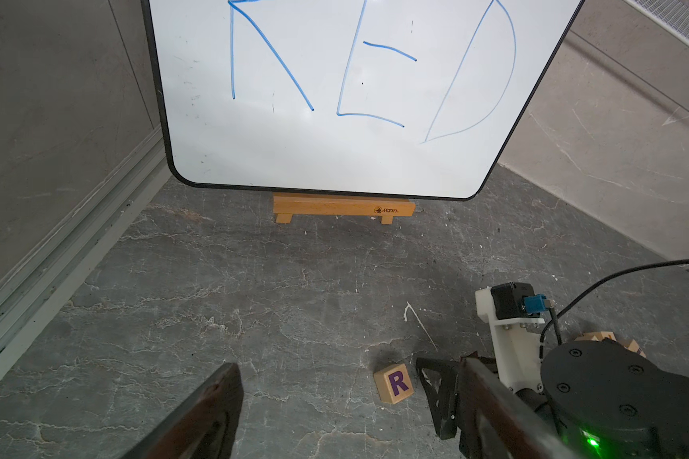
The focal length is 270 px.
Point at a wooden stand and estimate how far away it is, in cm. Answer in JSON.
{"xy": [315, 204], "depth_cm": 31.9}
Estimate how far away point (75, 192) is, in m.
0.318
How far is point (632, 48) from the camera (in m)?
0.405
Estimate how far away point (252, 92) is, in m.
0.252
